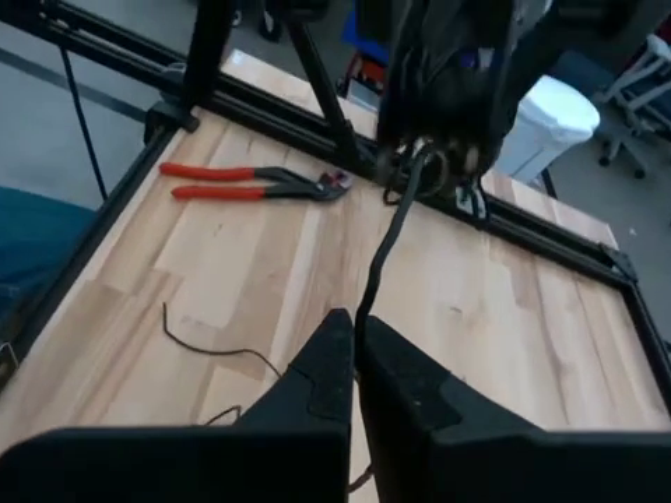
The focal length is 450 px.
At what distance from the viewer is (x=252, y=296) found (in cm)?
45.0

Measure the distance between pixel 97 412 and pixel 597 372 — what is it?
588 millimetres

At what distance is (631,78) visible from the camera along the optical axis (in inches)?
112.56

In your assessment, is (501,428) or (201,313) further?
(201,313)

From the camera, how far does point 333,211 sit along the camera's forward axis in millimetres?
581

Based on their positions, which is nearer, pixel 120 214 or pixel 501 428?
pixel 501 428

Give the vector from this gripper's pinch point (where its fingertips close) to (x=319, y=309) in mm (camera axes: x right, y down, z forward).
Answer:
(-23, 42, 366)

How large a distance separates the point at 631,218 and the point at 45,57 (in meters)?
3.20

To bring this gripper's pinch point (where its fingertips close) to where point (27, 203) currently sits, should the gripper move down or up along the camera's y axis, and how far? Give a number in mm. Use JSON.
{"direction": "up", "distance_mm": 76}

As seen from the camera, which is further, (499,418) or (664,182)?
(664,182)

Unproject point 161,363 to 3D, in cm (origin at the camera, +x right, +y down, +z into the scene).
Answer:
(-14.6, 9.4, 37.1)

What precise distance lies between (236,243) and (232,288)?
2.31 inches

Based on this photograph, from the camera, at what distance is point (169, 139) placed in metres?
0.54

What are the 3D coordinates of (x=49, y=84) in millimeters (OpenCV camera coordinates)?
(-1016, -593, 1544)

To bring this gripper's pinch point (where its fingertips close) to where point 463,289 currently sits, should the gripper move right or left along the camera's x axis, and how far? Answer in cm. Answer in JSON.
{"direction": "right", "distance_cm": 15.9}

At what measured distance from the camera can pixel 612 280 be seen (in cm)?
74.0

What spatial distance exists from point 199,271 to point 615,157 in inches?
146.96

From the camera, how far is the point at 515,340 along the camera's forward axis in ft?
1.89

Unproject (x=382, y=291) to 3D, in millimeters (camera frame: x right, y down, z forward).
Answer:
(53, 46, 530)

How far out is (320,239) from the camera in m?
0.54

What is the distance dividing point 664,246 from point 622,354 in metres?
2.68

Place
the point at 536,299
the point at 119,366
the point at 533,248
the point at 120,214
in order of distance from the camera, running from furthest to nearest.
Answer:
1. the point at 533,248
2. the point at 536,299
3. the point at 120,214
4. the point at 119,366

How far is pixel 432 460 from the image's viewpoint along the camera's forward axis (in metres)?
0.06

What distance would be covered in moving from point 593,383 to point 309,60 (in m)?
0.53

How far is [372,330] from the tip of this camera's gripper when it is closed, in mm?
16

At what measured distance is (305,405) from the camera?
6.2 centimetres

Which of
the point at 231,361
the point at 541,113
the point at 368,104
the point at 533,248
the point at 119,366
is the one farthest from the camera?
the point at 368,104
